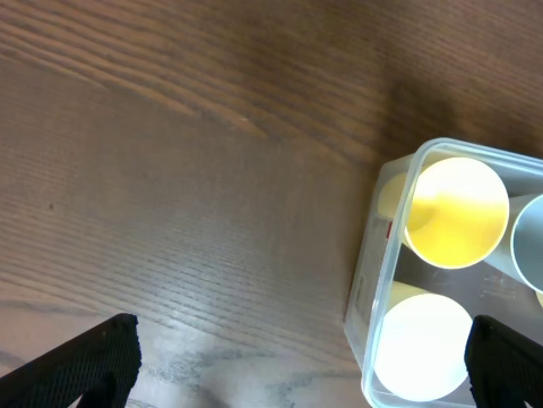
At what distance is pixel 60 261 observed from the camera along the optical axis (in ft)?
1.036

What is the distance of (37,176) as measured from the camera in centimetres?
31.1

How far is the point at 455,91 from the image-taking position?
0.325 meters

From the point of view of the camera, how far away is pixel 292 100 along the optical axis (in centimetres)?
31.8

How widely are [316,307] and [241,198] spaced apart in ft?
0.388

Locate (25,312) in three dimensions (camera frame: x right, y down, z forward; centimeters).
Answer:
(-20.3, 8.9, 31.7)

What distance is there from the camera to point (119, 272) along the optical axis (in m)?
0.319

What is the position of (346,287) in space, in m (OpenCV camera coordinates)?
(0.069, 0.076, 0.330)

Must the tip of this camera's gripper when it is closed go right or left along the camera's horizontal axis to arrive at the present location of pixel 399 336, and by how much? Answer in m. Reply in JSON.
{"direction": "right", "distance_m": 0.081}

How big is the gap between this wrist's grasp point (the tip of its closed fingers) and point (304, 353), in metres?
0.259

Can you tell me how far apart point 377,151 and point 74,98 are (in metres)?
0.258

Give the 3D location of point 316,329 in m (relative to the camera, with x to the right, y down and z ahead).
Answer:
(0.041, 0.113, 0.331)

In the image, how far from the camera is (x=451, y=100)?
12.80 inches

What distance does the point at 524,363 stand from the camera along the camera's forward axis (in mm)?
66

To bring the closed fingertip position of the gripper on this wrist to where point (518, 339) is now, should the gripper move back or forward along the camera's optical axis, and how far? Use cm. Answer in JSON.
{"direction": "back", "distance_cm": 2.2}

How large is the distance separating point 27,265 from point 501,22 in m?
0.468

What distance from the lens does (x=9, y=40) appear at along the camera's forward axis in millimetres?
304

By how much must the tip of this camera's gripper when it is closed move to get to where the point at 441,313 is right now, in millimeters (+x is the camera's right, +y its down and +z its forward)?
(111, 41, 149)

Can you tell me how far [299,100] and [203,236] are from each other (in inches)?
5.65

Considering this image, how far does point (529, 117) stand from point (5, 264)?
0.481 m

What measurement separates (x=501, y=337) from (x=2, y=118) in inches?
14.32

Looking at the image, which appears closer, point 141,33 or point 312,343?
point 141,33

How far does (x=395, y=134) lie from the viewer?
324 millimetres
